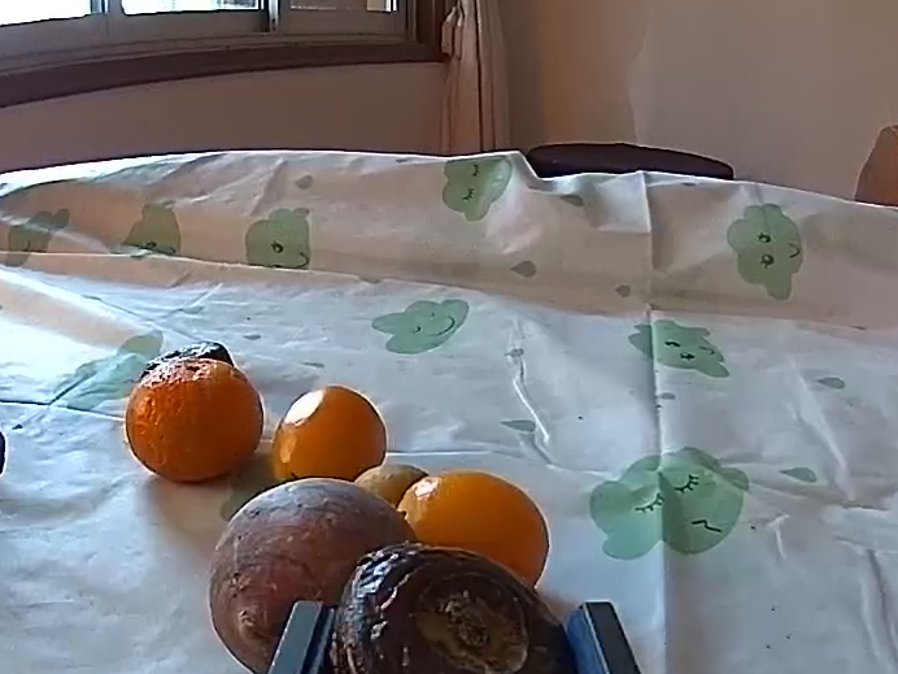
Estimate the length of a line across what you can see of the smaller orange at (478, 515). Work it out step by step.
Actual size ≈ 3.7 cm
Edges: (408, 488), (548, 543)
Size in pixels = √((548 − 408)² + (543 − 488)²) = 150 px
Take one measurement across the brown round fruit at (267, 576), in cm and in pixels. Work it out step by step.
Actual size ≈ 4.3 cm
Edges: (214, 626), (362, 489)
Size in pixels = √((362 − 214)² + (626 − 489)²) = 202 px
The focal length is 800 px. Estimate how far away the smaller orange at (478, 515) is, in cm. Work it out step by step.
Depth = focal length × actual size ÷ size in pixels = 800 × 3.7 ÷ 150 = 19.7 cm
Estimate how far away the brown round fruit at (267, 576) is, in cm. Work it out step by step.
Depth = focal length × actual size ÷ size in pixels = 800 × 4.3 ÷ 202 = 17.0 cm
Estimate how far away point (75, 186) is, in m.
0.512
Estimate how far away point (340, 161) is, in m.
0.498
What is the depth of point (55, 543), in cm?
22.0
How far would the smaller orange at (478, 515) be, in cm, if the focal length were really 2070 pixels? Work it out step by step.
Depth = focal length × actual size ÷ size in pixels = 2070 × 3.7 ÷ 150 = 51.1 cm
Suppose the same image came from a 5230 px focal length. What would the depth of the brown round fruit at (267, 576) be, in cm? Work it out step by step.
Depth = focal length × actual size ÷ size in pixels = 5230 × 4.3 ÷ 202 = 111.3 cm
